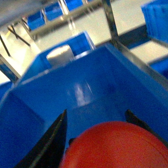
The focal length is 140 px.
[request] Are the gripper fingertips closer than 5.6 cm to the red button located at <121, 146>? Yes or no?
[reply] yes
